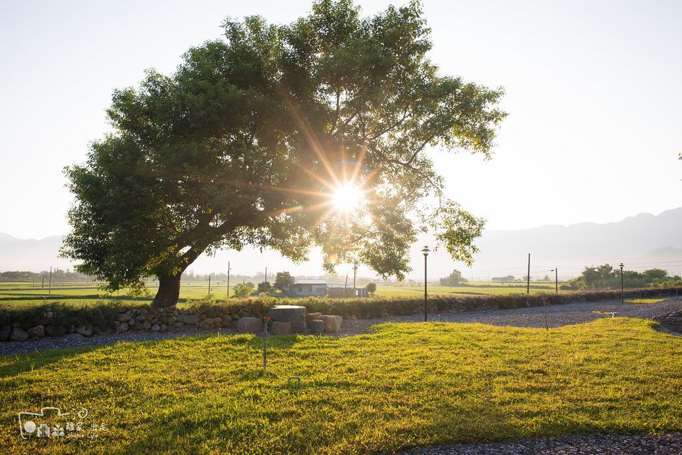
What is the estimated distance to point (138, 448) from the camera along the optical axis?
16.4 feet

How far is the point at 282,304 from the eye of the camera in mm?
17766

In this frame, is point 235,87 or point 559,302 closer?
point 235,87

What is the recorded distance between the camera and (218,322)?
51.9 ft

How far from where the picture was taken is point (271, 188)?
15031 millimetres

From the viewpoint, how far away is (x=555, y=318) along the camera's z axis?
22.5 m

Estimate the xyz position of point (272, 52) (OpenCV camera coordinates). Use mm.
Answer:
(-3152, -7980, 16734)

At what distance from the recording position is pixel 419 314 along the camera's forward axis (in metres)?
23.9

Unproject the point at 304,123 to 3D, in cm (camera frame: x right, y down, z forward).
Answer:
(-161, -451, 1590)

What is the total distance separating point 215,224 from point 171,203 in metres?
2.31

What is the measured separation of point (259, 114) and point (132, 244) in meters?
7.51

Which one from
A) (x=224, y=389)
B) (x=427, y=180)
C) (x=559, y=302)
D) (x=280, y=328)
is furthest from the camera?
(x=559, y=302)

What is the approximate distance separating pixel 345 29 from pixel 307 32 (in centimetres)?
179

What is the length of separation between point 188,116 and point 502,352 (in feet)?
48.9

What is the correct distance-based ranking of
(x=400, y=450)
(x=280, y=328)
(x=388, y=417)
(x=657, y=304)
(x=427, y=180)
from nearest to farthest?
(x=400, y=450), (x=388, y=417), (x=280, y=328), (x=427, y=180), (x=657, y=304)

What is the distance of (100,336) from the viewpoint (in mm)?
13242

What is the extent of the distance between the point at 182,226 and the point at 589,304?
1491 inches

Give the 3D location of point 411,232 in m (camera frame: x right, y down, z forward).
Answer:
(3.20, 0.24, 16.52)

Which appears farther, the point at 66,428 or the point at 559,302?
the point at 559,302

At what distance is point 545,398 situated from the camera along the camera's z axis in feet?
23.0

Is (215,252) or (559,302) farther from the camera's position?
(559,302)

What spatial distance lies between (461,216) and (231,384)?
1275 cm

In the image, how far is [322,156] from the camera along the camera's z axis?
52.0 ft
